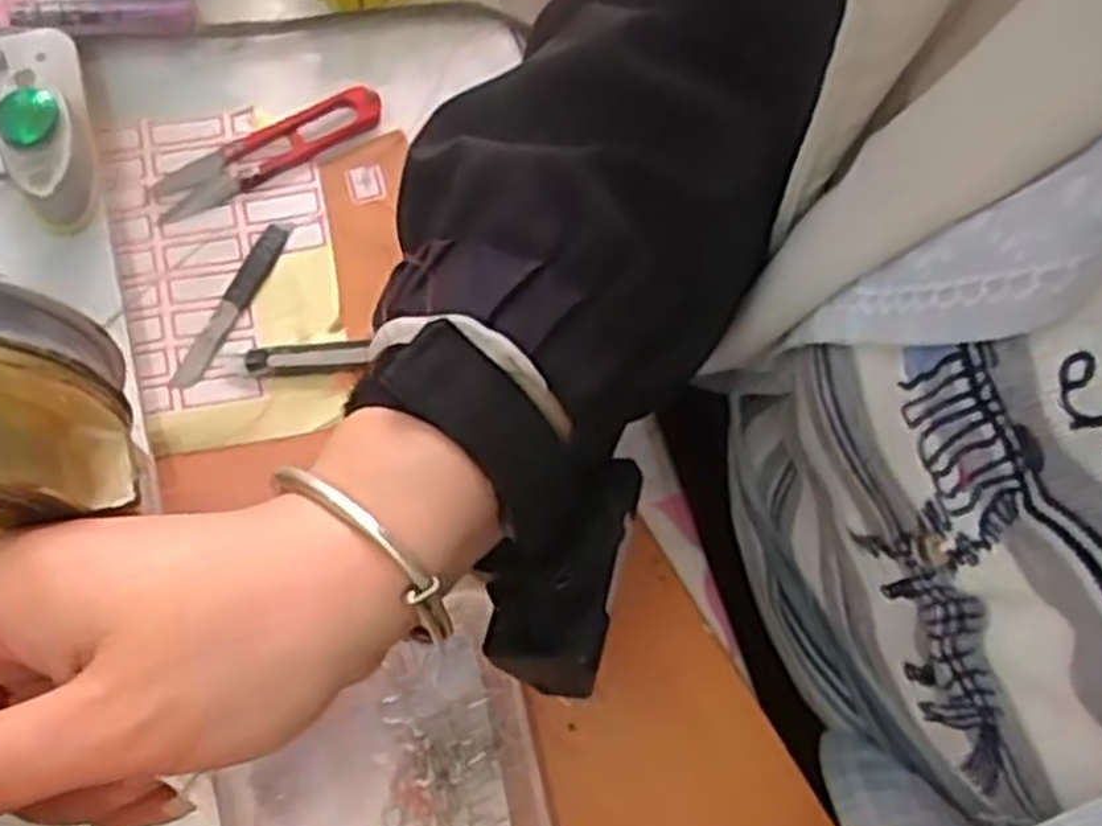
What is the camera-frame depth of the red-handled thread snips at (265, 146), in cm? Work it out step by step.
Edge pixels: (162, 212), (382, 103)
True size across the line of sight ≈ 10.1 cm
Size in pixels = √((382 - 162)² + (212 - 103)²) = 246 px
Focal length ≈ 1020 px
Distance = focal length · true size / size in pixels = 1020 · 10.1 / 246 = 41.9 cm
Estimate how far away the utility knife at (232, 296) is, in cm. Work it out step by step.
Edge pixels: (284, 224), (180, 390)
True size across the line of sight ≈ 7.6 cm
Size in pixels = √((284 - 180)² + (390 - 224)²) = 196 px
Distance = focal length · true size / size in pixels = 1020 · 7.6 / 196 = 39.6 cm
